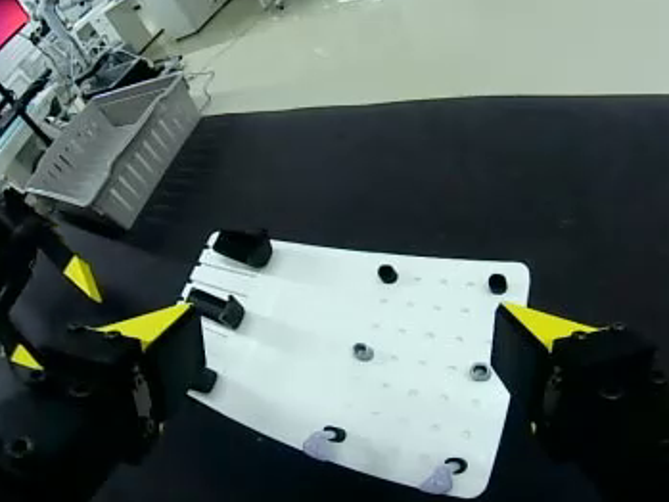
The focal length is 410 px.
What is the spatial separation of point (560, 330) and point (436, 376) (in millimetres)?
173

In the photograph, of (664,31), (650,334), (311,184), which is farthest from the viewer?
(664,31)

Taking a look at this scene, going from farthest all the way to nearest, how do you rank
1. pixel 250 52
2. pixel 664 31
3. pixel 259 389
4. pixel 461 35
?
1. pixel 250 52
2. pixel 461 35
3. pixel 664 31
4. pixel 259 389

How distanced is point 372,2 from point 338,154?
7.572 ft

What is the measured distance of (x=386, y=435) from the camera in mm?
240

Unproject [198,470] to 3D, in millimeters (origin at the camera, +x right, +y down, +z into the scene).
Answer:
(-109, 182, 281)

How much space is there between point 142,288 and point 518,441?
38.9cm

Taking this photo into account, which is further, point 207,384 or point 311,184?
point 311,184

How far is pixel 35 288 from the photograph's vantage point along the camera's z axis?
1.749 feet

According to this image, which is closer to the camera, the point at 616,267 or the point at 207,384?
the point at 616,267

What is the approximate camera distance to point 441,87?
1.503 meters

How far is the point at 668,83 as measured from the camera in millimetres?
979

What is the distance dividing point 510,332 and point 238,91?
2415 mm

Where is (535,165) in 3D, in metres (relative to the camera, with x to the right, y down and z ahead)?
(0.162, -0.064, 0.292)

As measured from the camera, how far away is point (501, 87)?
1.351 metres

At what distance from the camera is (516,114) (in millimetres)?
327

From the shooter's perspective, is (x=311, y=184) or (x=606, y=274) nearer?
(x=606, y=274)

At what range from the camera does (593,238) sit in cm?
24.3

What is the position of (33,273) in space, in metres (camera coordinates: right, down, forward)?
(-0.518, 0.068, 0.563)

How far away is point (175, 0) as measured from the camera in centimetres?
302.5

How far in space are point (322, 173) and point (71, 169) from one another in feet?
1.843

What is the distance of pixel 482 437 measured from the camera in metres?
0.213

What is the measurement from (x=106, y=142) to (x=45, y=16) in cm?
240.3
